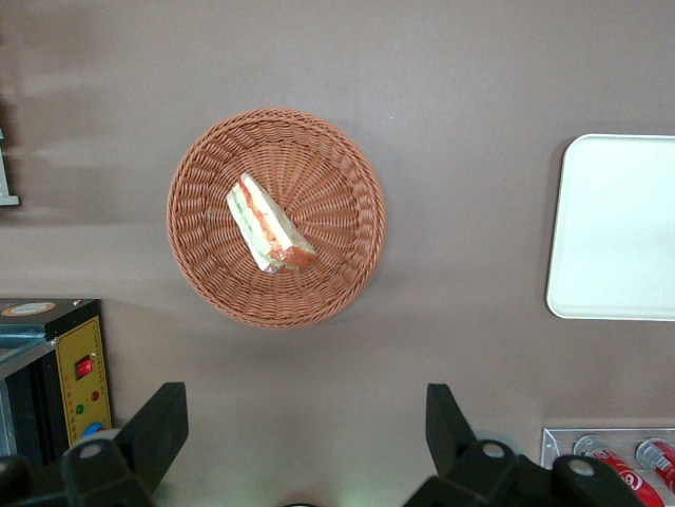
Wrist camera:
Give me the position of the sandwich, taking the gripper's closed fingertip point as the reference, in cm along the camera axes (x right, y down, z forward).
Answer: (-7.5, -9.4, 33.5)
